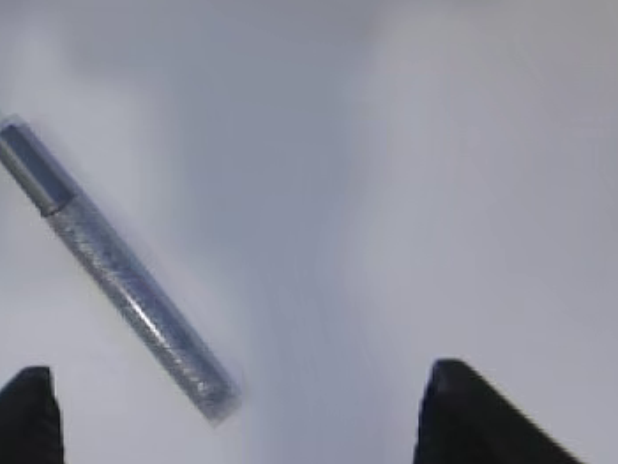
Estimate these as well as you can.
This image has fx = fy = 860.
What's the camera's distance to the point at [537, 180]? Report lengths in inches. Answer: The depth is 13.2 in.
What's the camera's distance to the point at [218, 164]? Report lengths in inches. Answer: The depth is 12.3 in.
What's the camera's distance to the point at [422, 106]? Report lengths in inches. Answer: The depth is 12.7 in.
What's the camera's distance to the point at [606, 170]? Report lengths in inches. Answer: The depth is 13.4 in.
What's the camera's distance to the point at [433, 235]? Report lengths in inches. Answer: The depth is 13.1 in.
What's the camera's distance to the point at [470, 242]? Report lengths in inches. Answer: The depth is 13.2 in.
